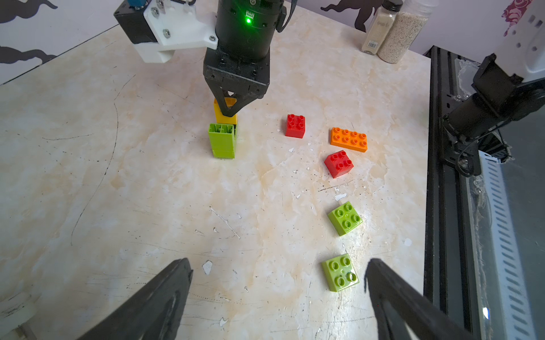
How much reach is still needed along the approach axis to get level with the green bricks at (x=221, y=144)?
A) 0.19 m
B) 0.44 m
C) 0.66 m
D) 0.29 m
A
Give the lateral move that would center the gripper on the green bricks at (x=221, y=144).
A) right 0.08 m
B) left 0.08 m
B
in my own camera frame should I move up or down so I'm pointing straight at the yellow brick at (x=226, y=118)
A) down
B) up
B
How far in front of the tool tip does the yellow brick at (x=226, y=118) sit along the tool axis, ignoring sideways offset?
A) 0.48 m
B) 0.23 m
B
Need to know: does aligning with the yellow brick at (x=226, y=118) require a leftward move of the jaws?
A) Yes
B) No
A
